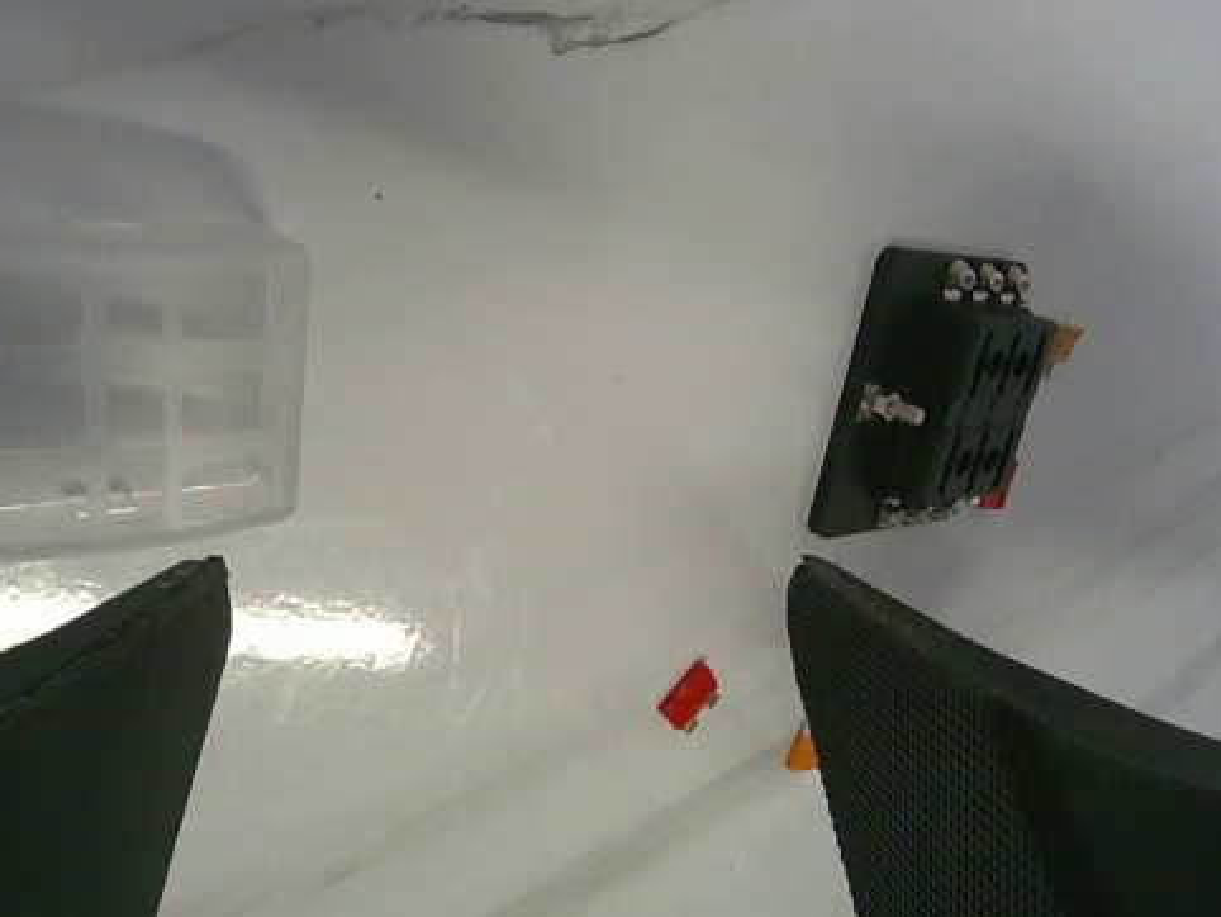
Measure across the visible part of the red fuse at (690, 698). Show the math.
Physical size: about 1.9 cm
Edge pixels: (669, 722), (713, 673)
Size in the image = sqrt((713 - 669)^2 + (722 - 673)^2) = 66 px
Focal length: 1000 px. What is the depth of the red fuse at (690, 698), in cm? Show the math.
Distance = focal length * physical size / size in the image = 1000 * 1.9 / 66 = 28.8 cm
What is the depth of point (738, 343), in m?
0.249
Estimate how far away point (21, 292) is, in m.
0.155
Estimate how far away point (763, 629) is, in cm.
29.8
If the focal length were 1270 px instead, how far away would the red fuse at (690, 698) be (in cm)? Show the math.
Distance = focal length * physical size / size in the image = 1270 * 1.9 / 66 = 36.6 cm
